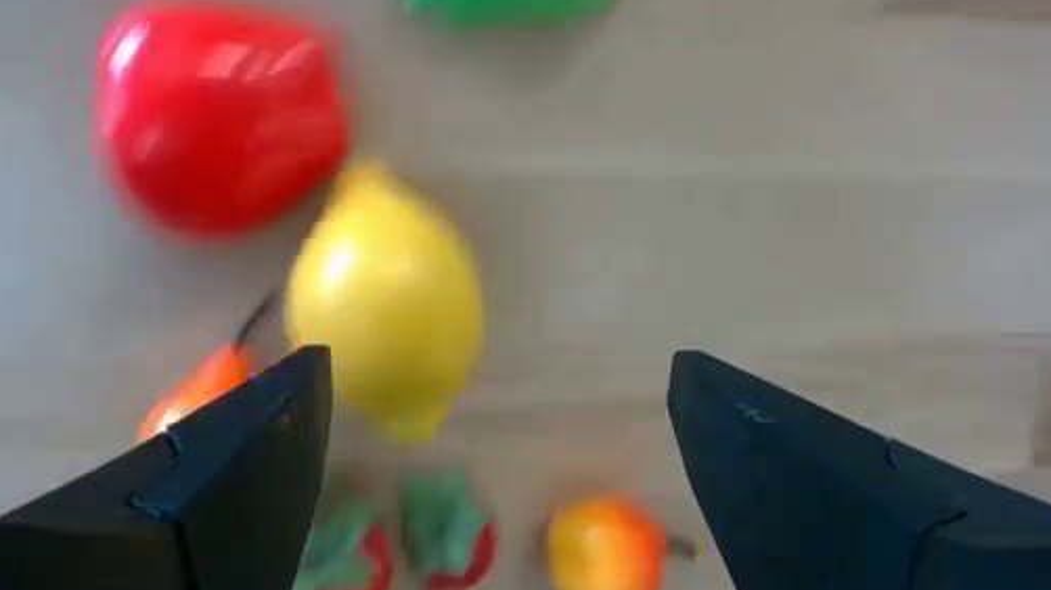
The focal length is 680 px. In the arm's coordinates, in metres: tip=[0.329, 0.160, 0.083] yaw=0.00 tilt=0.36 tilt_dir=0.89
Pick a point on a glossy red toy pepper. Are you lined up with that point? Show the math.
Glossy red toy pepper: pixel (218, 114)
Spot straight below the gripper: (448, 349)
Error right in the picture ≈ -0.046 m
Error up in the picture ≈ 0.049 m
Picture right, in the arm's axes = (cos(yaw), sin(yaw)) = (cos(0.00), sin(0.00)) = (1.000, 0.000)
Picture up, in the arm's axes = (-sin(yaw), cos(yaw)) = (0.000, 1.000)
Move = error right × picture right + error up × picture up = -0.046 × (1.000, 0.000) + 0.049 × (0.000, 1.000) = (-0.046, 0.049) m
Goal = tip + move = (0.329, 0.160) + (-0.046, 0.049) = (0.283, 0.209) m
Length of the move = √((-0.046)² + 0.049²) = 0.067 m
Lined up (within 0.02 m)? 0.067 ≥ 0.02, so no
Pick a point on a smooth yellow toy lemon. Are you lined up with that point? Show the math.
Smooth yellow toy lemon: pixel (386, 329)
Spot straight below the gripper: (448, 349)
Error right in the picture ≈ -0.013 m
Error up in the picture ≈ 0.005 m
Picture right, in the arm's axes = (cos(yaw), sin(yaw)) = (cos(0.00), sin(0.00)) = (1.000, 0.000)
Picture up, in the arm's axes = (-sin(yaw), cos(yaw)) = (0.000, 1.000)
Move = error right × picture right + error up × picture up = -0.013 × (1.000, 0.000) + 0.005 × (0.000, 1.000) = (-0.013, 0.005) m
Goal = tip + move = (0.329, 0.160) + (-0.013, 0.005) = (0.316, 0.165) m
Length of the move = √((-0.013)² + 0.005²) = 0.014 m
Lined up (within 0.02 m)? 0.014 < 0.02, so yes
